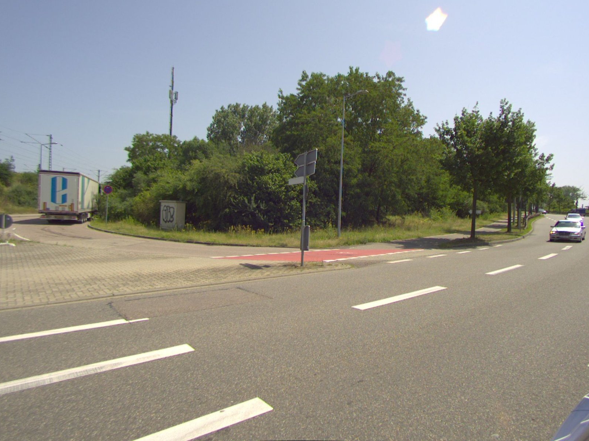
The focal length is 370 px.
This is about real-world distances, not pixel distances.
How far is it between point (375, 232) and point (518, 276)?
1524 cm

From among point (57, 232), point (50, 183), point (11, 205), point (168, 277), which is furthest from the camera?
point (11, 205)

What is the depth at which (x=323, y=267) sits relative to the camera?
1081cm

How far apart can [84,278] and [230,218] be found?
17.3 metres

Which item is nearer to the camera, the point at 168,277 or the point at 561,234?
the point at 168,277

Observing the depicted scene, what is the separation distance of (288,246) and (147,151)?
27.0 metres

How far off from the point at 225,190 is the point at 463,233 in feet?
58.8

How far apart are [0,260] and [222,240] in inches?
410

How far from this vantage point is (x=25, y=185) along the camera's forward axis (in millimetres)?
47324

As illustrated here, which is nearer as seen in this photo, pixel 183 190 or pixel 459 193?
pixel 183 190

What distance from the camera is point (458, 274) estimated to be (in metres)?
9.77

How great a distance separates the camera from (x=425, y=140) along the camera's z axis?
32.9 metres

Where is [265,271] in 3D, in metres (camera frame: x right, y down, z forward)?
(-0.77, 1.34, 10.02)

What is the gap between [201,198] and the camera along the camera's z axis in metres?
24.2

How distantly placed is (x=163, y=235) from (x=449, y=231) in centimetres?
2135

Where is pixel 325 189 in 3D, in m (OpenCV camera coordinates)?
(2.38, -2.31, 27.63)

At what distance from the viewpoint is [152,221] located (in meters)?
29.4

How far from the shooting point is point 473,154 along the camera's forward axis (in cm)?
2037

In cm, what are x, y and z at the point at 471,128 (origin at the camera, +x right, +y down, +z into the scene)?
(1073, -534, 2181)

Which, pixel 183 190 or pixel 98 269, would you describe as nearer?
pixel 98 269

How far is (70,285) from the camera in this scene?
766 cm

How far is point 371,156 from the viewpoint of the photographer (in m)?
29.8

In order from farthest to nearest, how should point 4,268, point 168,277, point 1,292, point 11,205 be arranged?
point 11,205 → point 4,268 → point 168,277 → point 1,292
